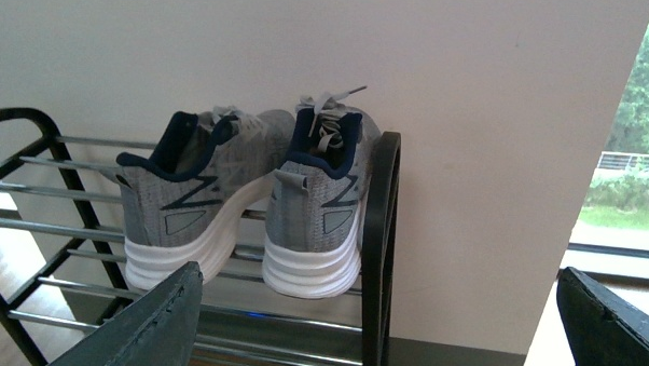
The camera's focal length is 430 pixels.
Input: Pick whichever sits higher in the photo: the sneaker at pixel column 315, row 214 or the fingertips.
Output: The sneaker at pixel column 315, row 214.
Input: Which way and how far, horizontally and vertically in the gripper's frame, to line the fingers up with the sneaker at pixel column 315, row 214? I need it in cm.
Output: 3.0 centimeters to the left and 10.5 centimeters down.
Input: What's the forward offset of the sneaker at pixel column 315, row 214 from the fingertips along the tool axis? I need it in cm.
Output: 17.8 centimeters.
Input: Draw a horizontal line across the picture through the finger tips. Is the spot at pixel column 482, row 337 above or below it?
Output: Below.
